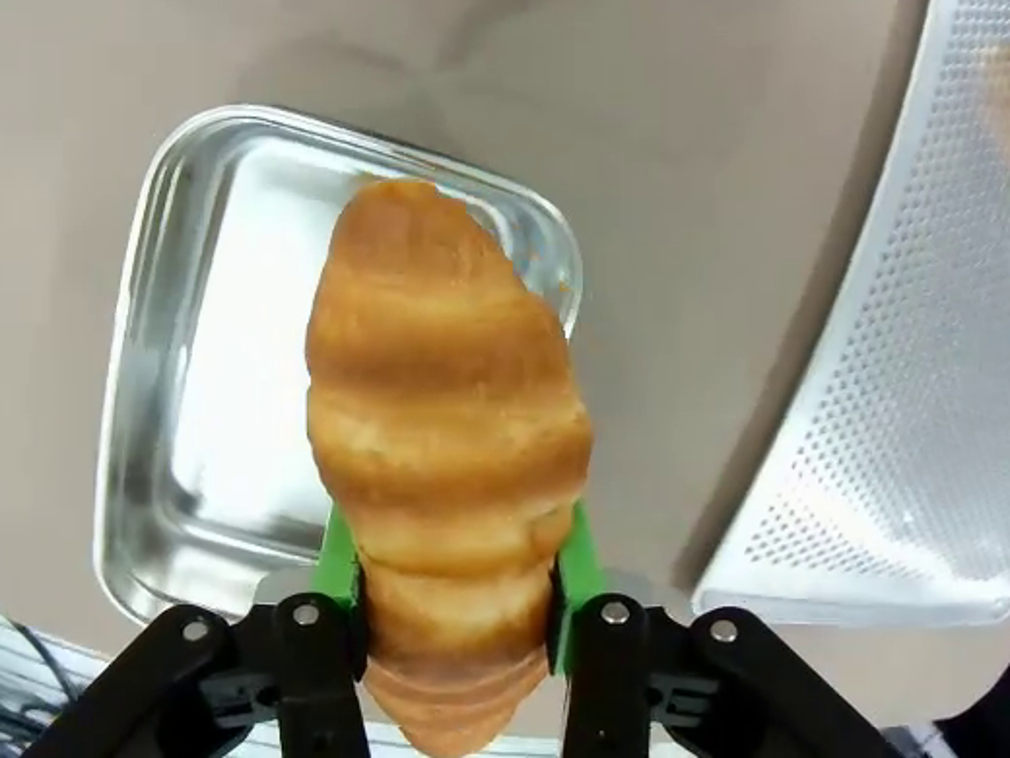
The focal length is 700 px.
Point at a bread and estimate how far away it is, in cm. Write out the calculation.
Location: (447, 416)
Edge pixels: (329, 489), (588, 430)
Apparent size = sqrt((588 - 329)^2 + (489 - 430)^2) = 266 px
Physical size ≈ 4.4 cm
Distance from the camera = focal length * physical size / apparent size = 700 * 4.4 / 266 = 11.6 cm
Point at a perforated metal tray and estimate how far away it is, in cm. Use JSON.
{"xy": [917, 486], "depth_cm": 31.8}
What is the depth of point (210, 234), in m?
0.231
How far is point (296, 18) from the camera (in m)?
0.219
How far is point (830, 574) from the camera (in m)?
0.326
